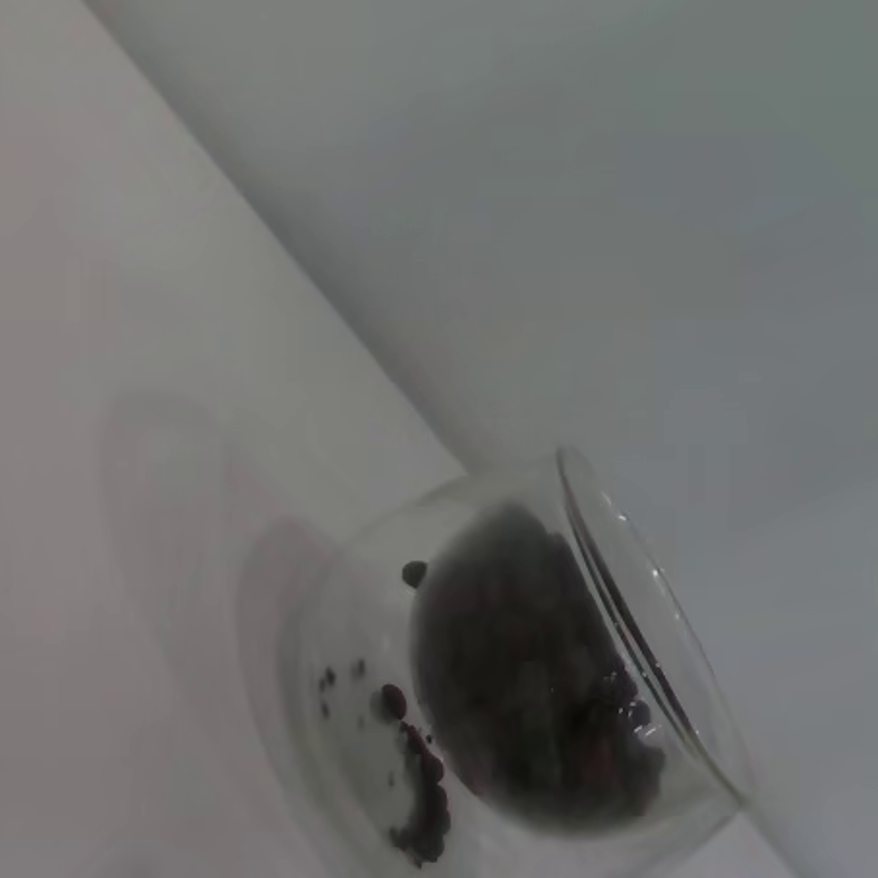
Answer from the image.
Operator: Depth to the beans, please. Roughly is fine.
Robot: 9 in
